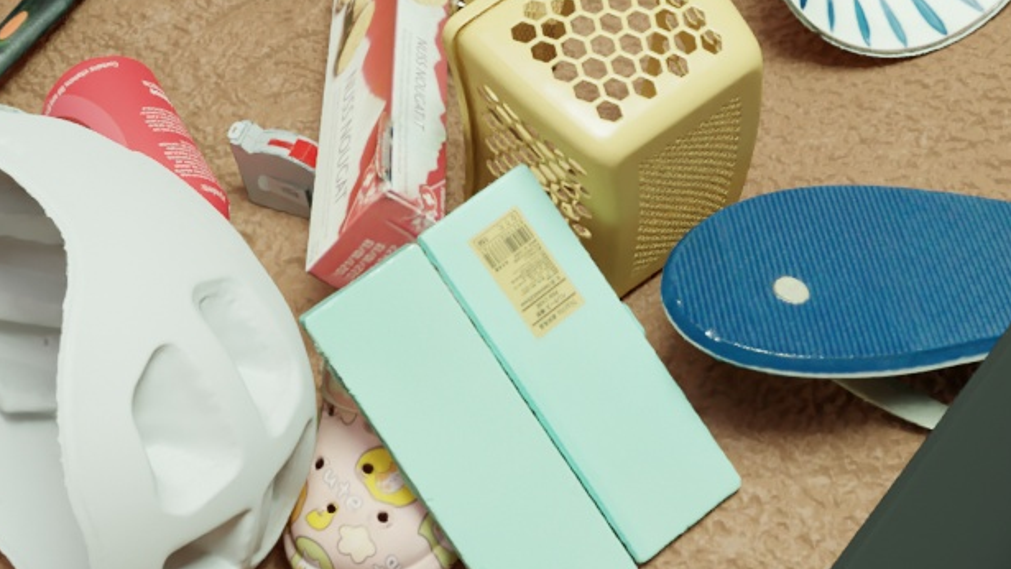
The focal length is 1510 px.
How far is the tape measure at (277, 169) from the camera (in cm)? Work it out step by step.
Endpoints: (229, 126), (307, 218)
Real size ~ 6.8 cm
Apparent size = sqrt((307 - 229)**2 + (218 - 126)**2) = 121 px
Distance = focal length * real size / apparent size = 1510 * 6.8 / 121 = 84.9 cm
